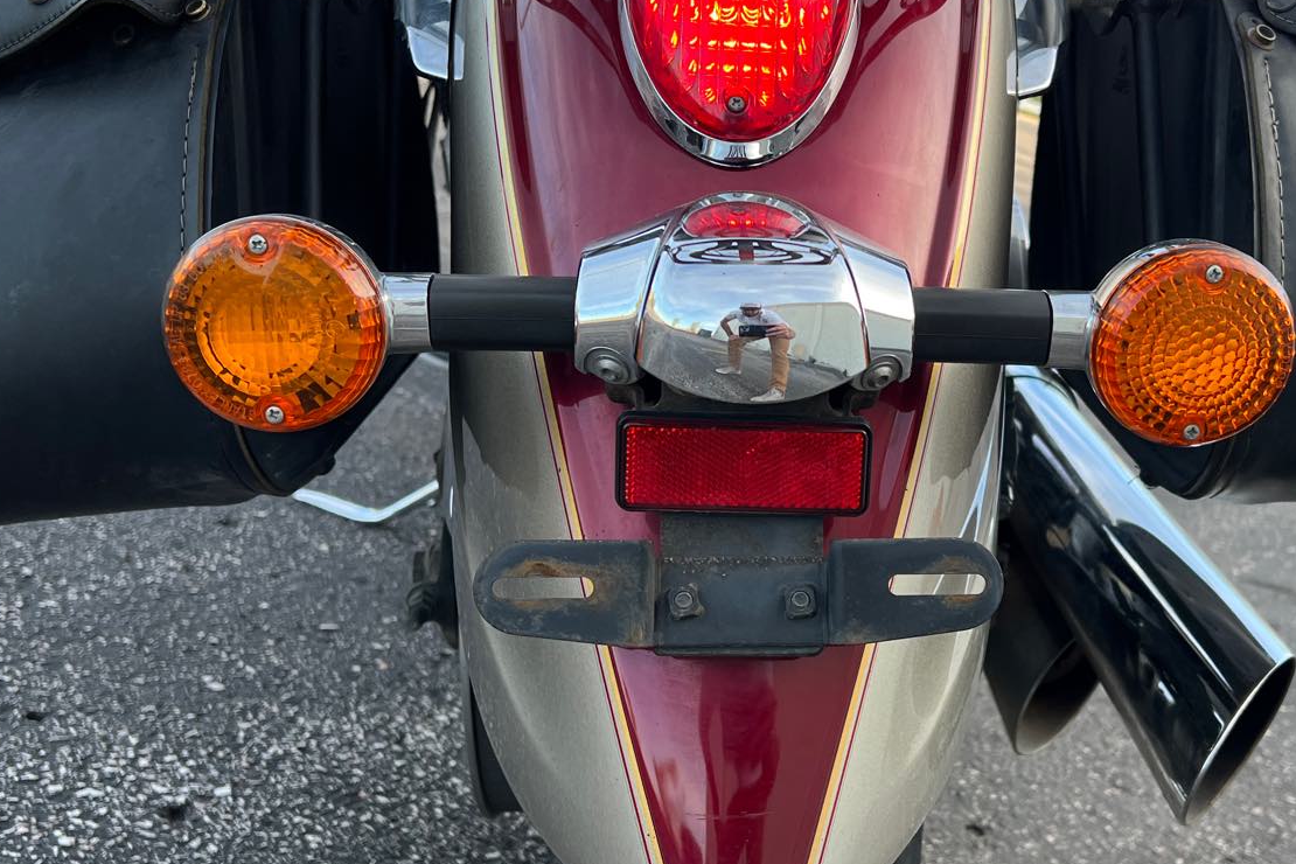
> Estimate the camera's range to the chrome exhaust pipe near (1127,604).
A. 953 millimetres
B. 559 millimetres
A.
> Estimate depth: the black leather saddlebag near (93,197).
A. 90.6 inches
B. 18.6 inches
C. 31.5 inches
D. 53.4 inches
C.
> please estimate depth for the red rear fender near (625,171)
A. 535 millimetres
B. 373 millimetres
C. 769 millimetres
C.
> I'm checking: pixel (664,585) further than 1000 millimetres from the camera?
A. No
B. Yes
A.
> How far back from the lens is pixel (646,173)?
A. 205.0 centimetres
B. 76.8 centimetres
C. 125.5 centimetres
B.
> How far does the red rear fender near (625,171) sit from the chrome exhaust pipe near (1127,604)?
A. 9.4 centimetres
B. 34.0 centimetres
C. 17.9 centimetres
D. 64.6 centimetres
B.
